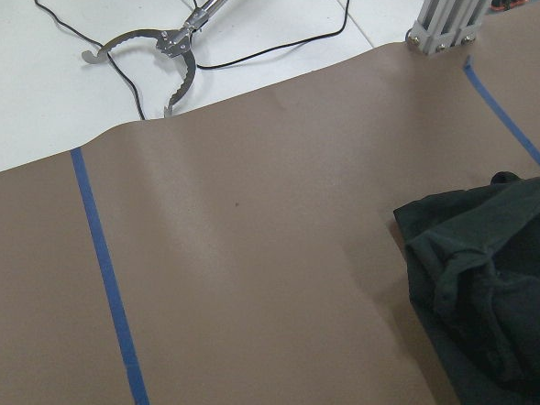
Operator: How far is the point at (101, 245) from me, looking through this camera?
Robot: 35.7 cm
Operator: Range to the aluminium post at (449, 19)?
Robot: 43.0 cm
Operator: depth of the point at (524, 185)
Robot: 33.8 cm
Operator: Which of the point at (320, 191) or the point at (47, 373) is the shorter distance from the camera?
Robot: The point at (47, 373)
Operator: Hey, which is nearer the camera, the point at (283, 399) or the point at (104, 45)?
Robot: The point at (283, 399)
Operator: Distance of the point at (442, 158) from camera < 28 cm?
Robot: No
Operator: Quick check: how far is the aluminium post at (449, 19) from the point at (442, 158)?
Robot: 14.5 cm
